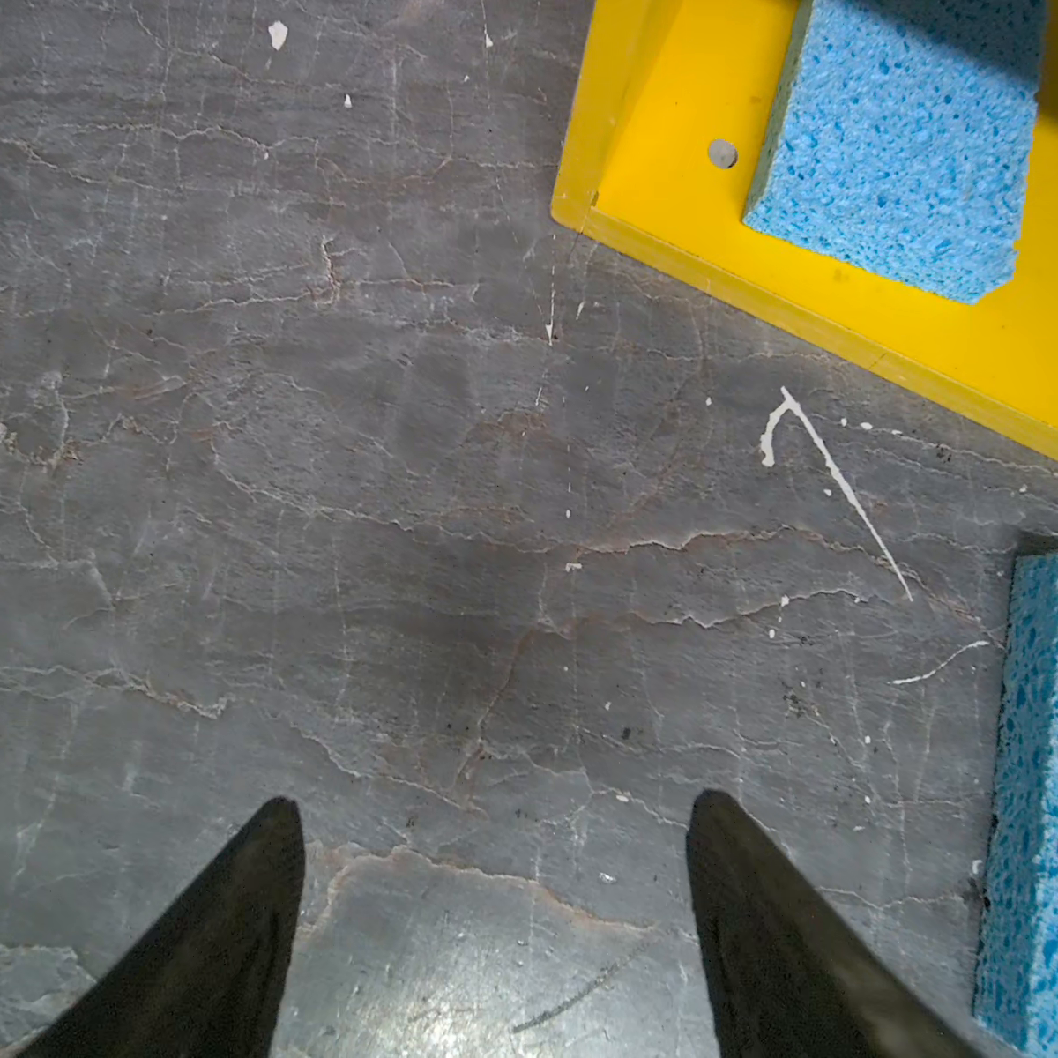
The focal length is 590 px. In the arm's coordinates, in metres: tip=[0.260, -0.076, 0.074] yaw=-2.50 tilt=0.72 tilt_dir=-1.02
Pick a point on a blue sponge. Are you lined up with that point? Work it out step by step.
Blue sponge: at (890, 182)
Spot straight below the gripper: (472, 773)
Gap right in the picture ≈ 0.120 m
Gap up in the picture ≈ 0.154 m
Picture right, in the arm's axes = (cos(yaw), sin(yaw)) = (cos(-2.50), sin(-2.50)) = (-0.801, -0.598)
Picture up, in the arm's axes = (-sin(yaw), cos(yaw)) = (0.598, -0.801)
Move = gap right * picture right + gap up * picture up = 0.120 * (-0.801, -0.598) + 0.154 * (0.598, -0.801) = (-0.004, -0.195) m
Target = tip + move = (0.260, -0.076) + (-0.004, -0.195) = (0.256, -0.271) m
Distance to move = sqrt((-0.004)^2 + (-0.195)^2) = 0.195 m
Lined up (within 0.02 m)? 0.195 >= 0.02, so no
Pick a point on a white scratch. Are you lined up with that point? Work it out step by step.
White scratch: at (790, 406)
Spot straight below the gripper: (472, 773)
Gap right in the picture ≈ 0.098 m
Gap up in the picture ≈ 0.100 m
Picture right, in the arm's axes = (cos(yaw), sin(yaw)) = (cos(-2.50), sin(-2.50)) = (-0.801, -0.598)
Picture up, in the arm's axes = (-sin(yaw), cos(yaw)) = (0.598, -0.801)
Move = gap right * picture right + gap up * picture up = 0.098 * (-0.801, -0.598) + 0.100 * (0.598, -0.801) = (-0.019, -0.139) m
Target = tip + move = (0.260, -0.076) + (-0.019, -0.139) = (0.241, -0.215) m
Distance to move = sqrt((-0.019)^2 + (-0.139)^2) = 0.140 m
Lined up (within 0.02 m)? 0.140 >= 0.02, so no
